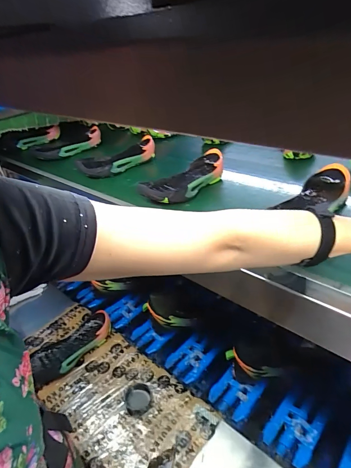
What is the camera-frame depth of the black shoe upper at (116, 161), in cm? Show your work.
Edge pixels: (82, 171), (155, 144)
Actual size parallel to the image plane: about 22.7 cm
Size in the image = sqrt((155 - 82)^2 + (171 - 144)^2) = 78 px
Focal length: about 320 px
Distance from the camera = focal length * actual size / size in the image = 320 * 22.7 / 78 = 93.1 cm
